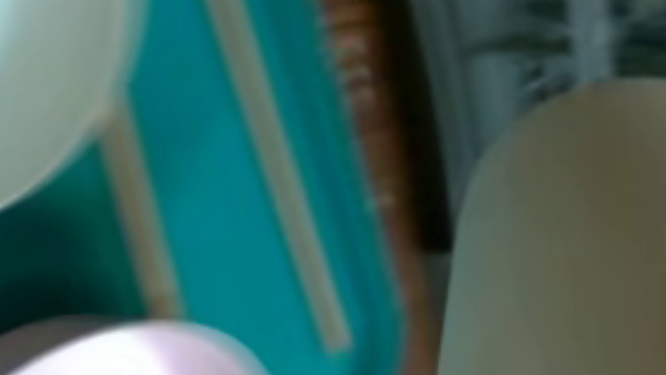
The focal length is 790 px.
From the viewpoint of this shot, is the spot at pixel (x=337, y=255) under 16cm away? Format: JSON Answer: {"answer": false}
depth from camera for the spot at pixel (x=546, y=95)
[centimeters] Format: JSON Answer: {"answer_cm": 29.6}
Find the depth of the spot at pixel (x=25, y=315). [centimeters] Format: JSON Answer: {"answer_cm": 25.5}
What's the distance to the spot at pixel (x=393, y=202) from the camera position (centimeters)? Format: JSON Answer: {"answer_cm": 35.8}
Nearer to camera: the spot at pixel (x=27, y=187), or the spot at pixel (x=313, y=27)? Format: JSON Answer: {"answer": "spot at pixel (x=27, y=187)"}
